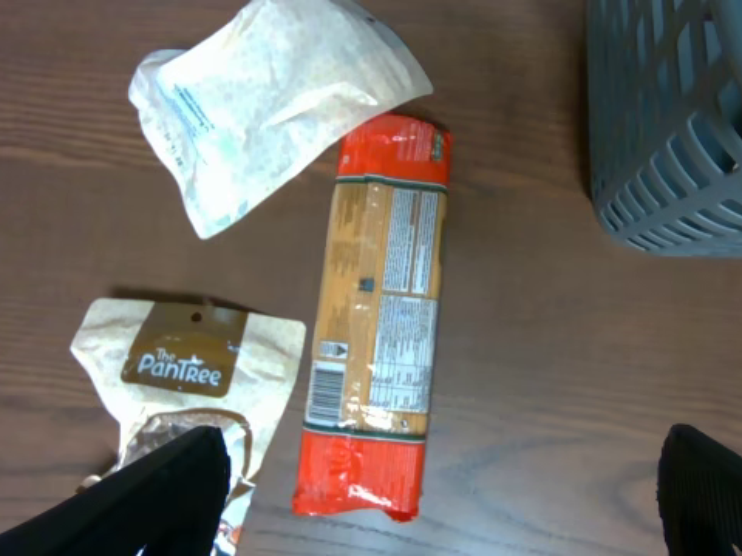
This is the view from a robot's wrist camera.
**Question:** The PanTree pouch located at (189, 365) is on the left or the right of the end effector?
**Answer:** left

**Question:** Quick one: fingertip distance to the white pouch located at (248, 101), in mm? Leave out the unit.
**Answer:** 343

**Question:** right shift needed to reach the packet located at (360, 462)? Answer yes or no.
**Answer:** No.

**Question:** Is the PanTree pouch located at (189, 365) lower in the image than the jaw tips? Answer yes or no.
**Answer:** No.

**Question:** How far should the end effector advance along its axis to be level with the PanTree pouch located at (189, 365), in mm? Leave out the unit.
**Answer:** 214

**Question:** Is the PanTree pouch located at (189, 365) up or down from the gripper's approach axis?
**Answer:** down

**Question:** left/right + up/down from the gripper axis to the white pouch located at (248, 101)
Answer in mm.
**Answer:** left 132; up 28

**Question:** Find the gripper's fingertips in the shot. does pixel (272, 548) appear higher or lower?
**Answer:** Lower.

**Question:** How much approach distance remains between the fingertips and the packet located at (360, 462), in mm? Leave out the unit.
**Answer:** 181

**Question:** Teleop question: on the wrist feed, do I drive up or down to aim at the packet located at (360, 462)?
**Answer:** down

